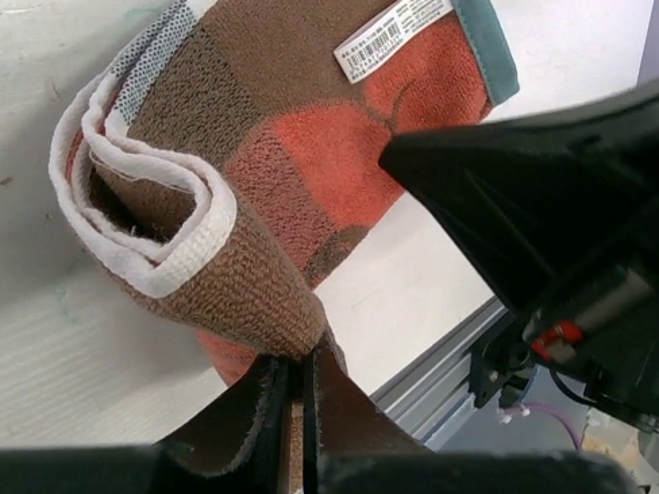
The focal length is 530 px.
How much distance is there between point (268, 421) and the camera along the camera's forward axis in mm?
85

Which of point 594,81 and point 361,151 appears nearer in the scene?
point 361,151

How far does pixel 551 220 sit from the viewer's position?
166mm

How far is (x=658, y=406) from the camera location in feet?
1.246

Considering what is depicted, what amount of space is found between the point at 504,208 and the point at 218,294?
4.34 inches

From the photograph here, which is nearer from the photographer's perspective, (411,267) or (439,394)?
(411,267)

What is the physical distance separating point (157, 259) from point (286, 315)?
30 mm

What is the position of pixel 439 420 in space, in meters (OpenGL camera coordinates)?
(0.088, -0.138, -0.418)

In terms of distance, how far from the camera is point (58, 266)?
166mm

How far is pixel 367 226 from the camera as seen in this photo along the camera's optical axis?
0.233m

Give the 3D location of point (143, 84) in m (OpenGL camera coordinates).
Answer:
(-0.054, 0.047, -0.151)

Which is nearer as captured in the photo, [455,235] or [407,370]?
[455,235]

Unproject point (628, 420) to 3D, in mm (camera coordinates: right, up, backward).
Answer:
(233, -135, -404)

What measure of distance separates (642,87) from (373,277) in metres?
0.171

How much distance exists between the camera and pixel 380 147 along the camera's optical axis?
0.222 metres

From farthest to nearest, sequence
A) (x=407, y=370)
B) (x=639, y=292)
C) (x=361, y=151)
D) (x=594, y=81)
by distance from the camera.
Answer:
(x=594, y=81)
(x=407, y=370)
(x=361, y=151)
(x=639, y=292)

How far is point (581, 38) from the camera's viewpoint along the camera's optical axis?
0.416m

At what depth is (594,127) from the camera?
15.0 cm

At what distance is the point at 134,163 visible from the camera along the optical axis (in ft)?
0.393

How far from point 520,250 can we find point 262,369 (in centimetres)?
10.7

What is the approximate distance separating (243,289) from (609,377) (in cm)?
39.5

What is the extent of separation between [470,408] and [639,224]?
0.349 m

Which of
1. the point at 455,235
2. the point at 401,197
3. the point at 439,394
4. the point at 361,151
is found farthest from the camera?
the point at 439,394
